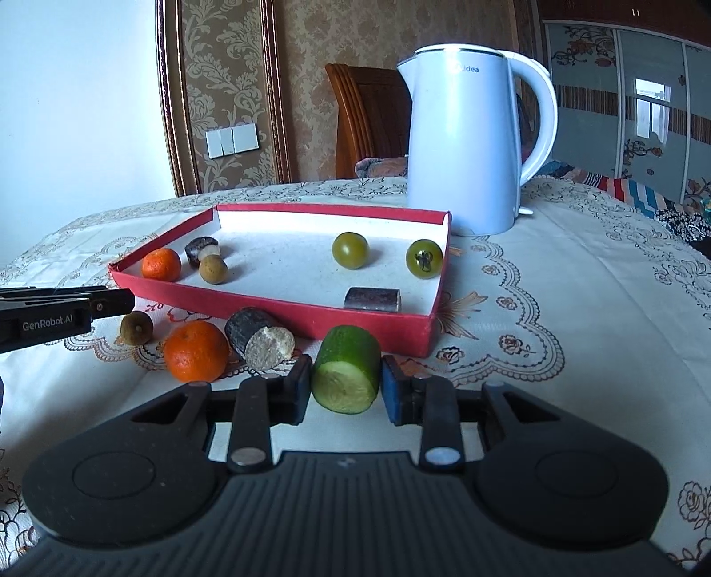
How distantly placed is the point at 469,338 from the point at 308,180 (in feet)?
3.791

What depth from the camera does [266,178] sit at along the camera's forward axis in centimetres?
109.9

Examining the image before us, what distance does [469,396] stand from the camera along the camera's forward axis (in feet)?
0.280

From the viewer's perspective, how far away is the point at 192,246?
1.114ft

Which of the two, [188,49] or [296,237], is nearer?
[296,237]

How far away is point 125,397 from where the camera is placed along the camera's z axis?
18.1 centimetres

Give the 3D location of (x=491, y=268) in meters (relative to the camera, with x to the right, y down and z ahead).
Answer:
(0.141, -0.011, 0.297)

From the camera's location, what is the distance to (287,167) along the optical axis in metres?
1.139

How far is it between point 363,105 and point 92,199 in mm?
1045

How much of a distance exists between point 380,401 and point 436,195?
281mm

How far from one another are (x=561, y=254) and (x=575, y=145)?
3.414 meters

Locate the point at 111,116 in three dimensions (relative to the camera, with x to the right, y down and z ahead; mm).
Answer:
(-720, -507, 739)

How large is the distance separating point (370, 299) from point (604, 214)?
49.6 centimetres

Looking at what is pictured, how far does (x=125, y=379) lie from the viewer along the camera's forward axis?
0.646 ft

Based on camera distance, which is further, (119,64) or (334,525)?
(119,64)

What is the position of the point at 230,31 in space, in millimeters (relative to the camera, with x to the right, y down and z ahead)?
(-373, -813, 807)

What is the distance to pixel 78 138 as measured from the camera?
713 mm

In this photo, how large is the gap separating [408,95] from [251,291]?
1374 millimetres

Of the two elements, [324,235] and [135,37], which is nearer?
[324,235]

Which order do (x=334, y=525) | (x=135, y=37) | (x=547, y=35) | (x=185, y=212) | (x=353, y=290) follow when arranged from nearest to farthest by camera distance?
1. (x=334, y=525)
2. (x=353, y=290)
3. (x=185, y=212)
4. (x=135, y=37)
5. (x=547, y=35)

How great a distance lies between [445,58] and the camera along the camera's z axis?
30.2 cm

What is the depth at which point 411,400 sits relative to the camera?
3.71 inches

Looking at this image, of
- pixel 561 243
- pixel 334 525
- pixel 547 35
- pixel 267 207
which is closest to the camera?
pixel 334 525
